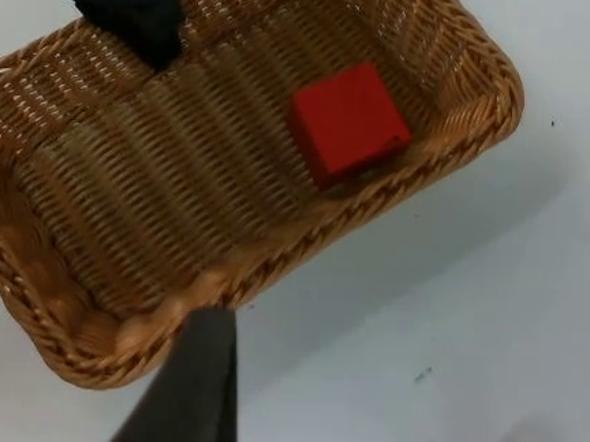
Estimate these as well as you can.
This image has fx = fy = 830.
Hey, how wide's the red cube at (347,124)?
Answer:
2.2 inches
Next, the distance between the red cube at (347,124) and the basket at (129,197).
Answer:
5.4 inches
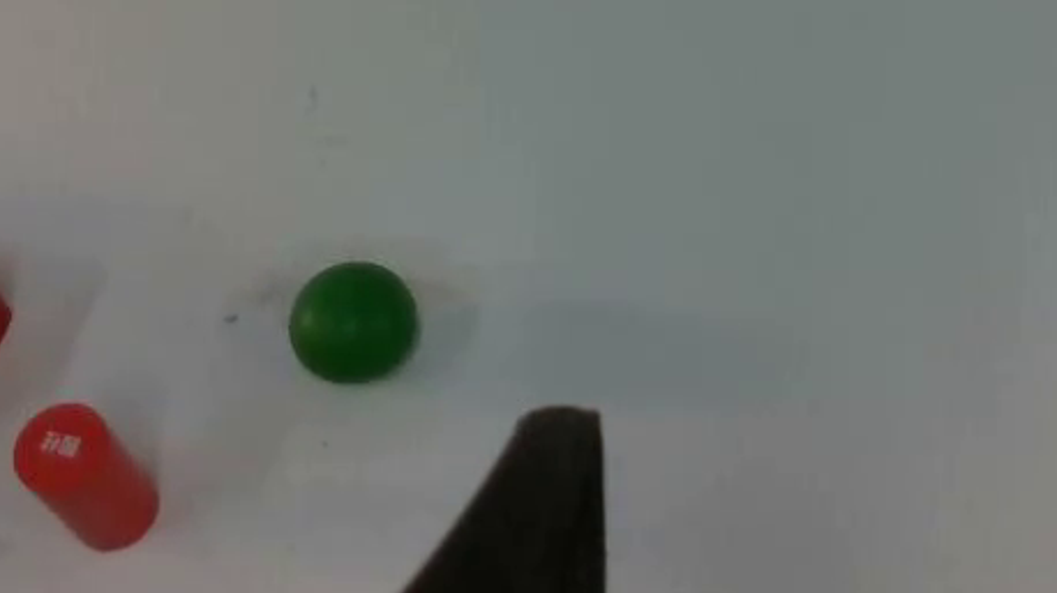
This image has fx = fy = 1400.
Hey, how wide's the green ball at (354,317)?
Answer:
1.7 inches
Next, the distance between the green ball at (354,317) and the red cylinder at (72,460).
Answer:
3.9 inches
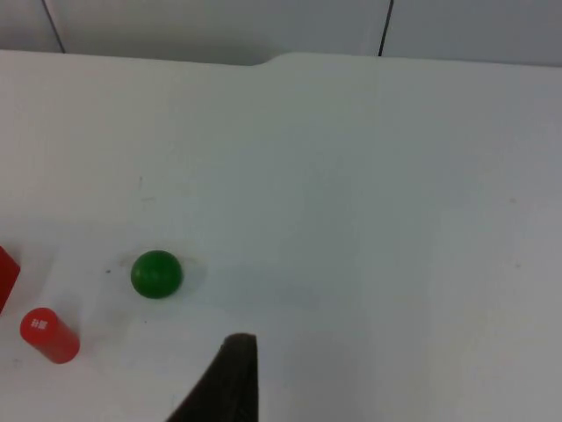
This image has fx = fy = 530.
Next, the distance between the red cylinder at (44,330) and the green ball at (156,276).
Answer:
3.8 inches
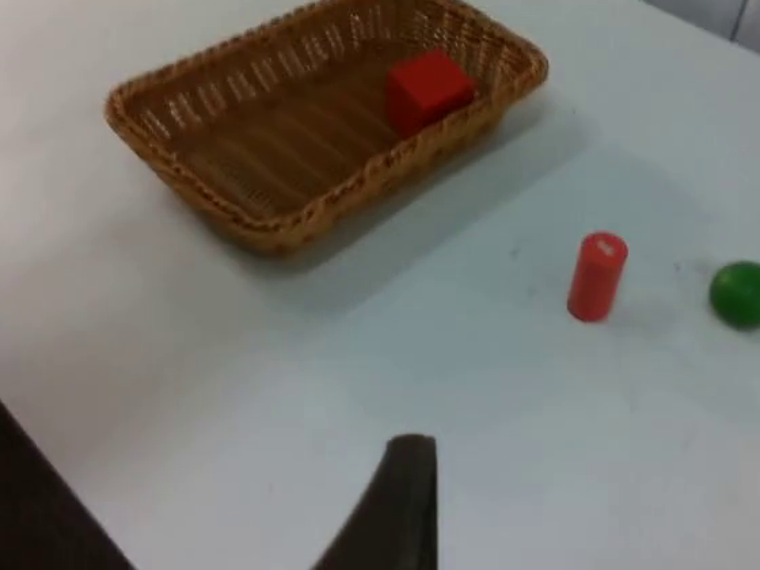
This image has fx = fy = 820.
Next, the distance between the red cylinder at (595,277) and the green ball at (747,292).
Answer:
3.8 inches
